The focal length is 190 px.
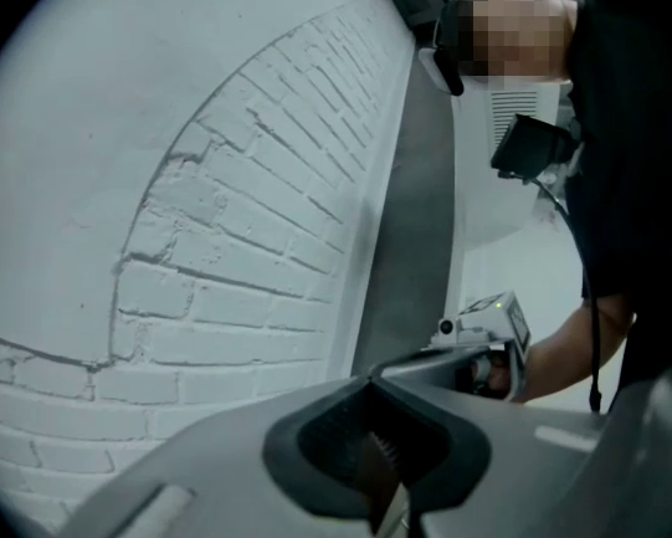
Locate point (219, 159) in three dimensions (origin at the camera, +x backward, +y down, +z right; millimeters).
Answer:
(-227, -154, -164)

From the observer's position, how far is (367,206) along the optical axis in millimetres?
492

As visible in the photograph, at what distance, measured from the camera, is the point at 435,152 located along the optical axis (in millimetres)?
470

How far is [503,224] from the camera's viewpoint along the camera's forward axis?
229.2 cm

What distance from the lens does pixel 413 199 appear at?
47.4 centimetres

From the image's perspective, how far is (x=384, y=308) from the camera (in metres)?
0.437

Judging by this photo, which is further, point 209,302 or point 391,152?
point 391,152

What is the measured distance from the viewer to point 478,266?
2.552 meters

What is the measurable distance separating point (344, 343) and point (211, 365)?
0.297 meters

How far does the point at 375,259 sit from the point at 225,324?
381mm

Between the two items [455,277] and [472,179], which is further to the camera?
[472,179]

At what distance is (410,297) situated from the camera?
0.405 metres

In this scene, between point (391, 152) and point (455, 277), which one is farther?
point (391, 152)

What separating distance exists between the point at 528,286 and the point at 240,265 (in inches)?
136.75

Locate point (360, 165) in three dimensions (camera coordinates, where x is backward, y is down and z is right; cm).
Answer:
(-47.0, -27.7, 6.1)

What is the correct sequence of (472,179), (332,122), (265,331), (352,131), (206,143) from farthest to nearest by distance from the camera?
(472,179), (352,131), (332,122), (265,331), (206,143)

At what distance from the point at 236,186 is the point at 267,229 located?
0.260 ft

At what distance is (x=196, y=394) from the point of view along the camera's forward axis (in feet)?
0.682

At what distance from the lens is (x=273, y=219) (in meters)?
0.304

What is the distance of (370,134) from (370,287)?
0.451m

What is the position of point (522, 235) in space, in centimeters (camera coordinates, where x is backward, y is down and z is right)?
(-220.6, -63.1, 299.0)

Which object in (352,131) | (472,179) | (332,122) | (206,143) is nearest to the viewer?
(206,143)

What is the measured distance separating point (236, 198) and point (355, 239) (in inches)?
11.22
